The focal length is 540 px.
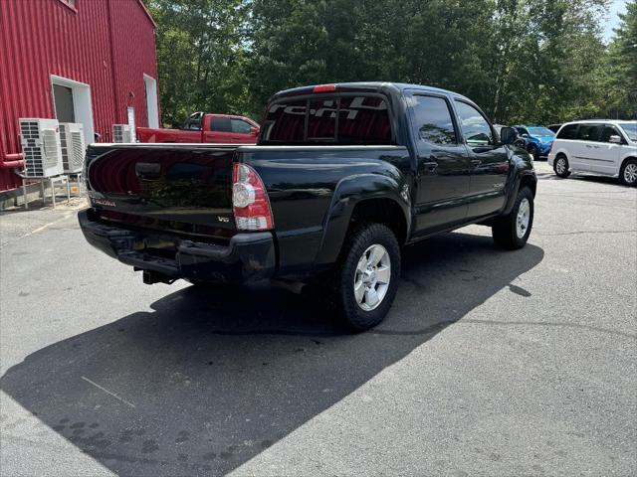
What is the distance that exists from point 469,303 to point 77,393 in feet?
10.4

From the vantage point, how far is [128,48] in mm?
18812

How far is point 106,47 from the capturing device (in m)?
15.9

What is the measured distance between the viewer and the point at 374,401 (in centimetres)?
307

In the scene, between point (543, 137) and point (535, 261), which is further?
point (543, 137)

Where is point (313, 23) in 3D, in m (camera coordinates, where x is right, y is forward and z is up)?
(-0.28, 26.92, 10.83)

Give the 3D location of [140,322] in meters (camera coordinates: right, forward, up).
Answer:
(-1.43, 4.30, -0.67)

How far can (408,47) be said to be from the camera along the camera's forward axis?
27.0 metres

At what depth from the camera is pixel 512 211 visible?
6.35 meters

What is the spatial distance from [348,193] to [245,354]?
1.32 meters

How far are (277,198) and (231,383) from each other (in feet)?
3.84

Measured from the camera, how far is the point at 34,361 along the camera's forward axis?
3650 mm

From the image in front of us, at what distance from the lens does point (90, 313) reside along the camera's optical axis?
4.54 m

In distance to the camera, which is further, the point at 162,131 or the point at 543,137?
the point at 543,137

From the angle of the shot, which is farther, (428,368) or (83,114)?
(83,114)

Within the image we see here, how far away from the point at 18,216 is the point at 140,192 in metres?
6.52

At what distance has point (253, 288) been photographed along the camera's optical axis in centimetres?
505

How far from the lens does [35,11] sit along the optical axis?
425 inches

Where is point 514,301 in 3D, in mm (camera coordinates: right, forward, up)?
(1736, 4754, -561)

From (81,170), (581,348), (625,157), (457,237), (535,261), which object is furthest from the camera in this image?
(625,157)

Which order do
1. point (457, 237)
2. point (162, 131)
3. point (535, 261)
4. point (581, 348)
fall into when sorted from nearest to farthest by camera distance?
point (581, 348), point (535, 261), point (457, 237), point (162, 131)

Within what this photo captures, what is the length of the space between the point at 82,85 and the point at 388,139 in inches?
472

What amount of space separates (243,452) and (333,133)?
307 centimetres
